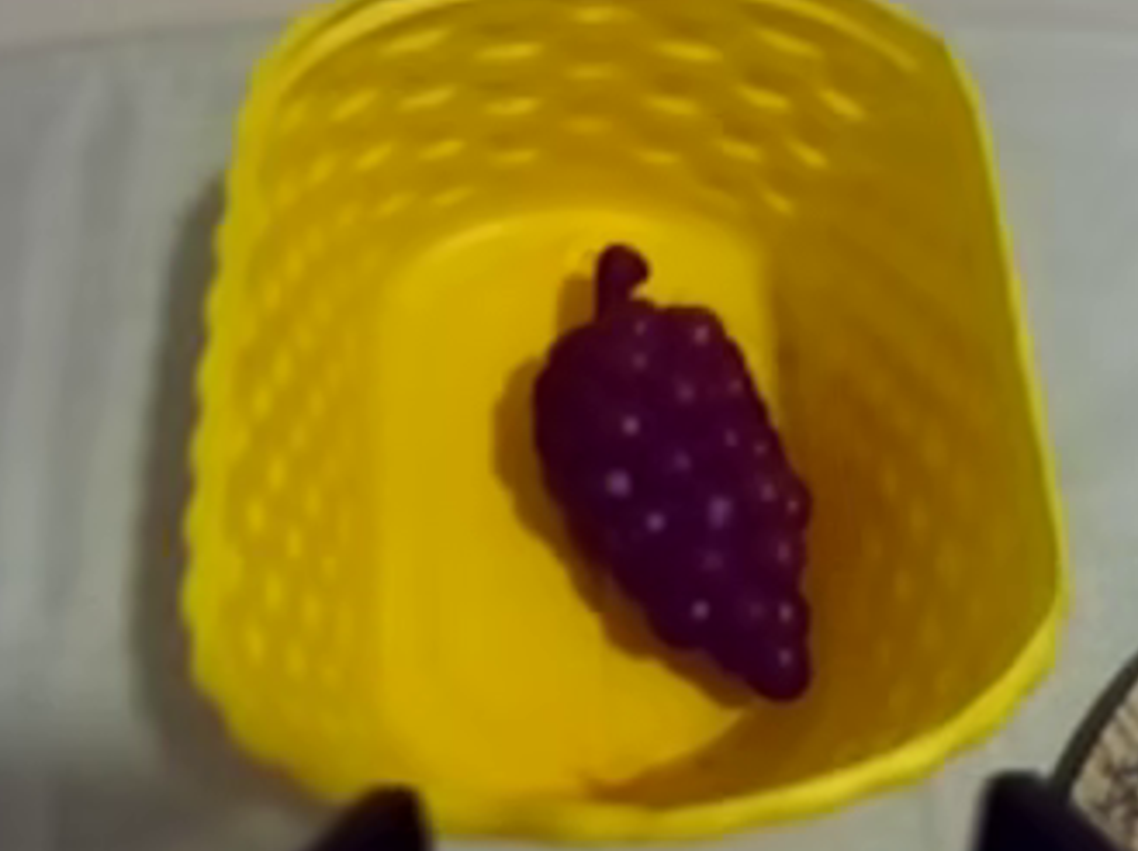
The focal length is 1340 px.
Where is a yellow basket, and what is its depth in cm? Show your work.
Position in the image: (285, 517)
Edge pixels: (195, 394), (1039, 394)
Apparent size = 1039 - 195 = 844 px
Actual size ≈ 19.3 cm
Depth = focal length * actual size / apparent size = 1340 * 19.3 / 844 = 30.6 cm
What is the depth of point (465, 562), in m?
0.39
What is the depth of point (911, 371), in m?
0.36
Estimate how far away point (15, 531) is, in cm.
38.5
